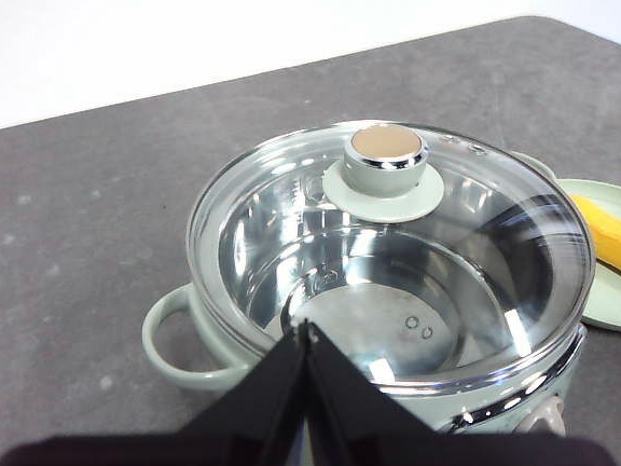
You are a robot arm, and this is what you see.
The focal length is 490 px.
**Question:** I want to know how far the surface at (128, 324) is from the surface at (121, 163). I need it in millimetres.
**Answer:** Roughly 260 millimetres.

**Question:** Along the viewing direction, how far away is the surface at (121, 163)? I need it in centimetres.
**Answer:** Roughly 60.6 centimetres.

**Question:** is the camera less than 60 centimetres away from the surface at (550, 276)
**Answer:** Yes.

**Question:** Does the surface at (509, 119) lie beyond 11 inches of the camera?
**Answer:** Yes.

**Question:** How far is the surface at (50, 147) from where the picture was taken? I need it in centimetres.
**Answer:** Roughly 63.8 centimetres.

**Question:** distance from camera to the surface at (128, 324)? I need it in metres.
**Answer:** Roughly 0.420 metres.

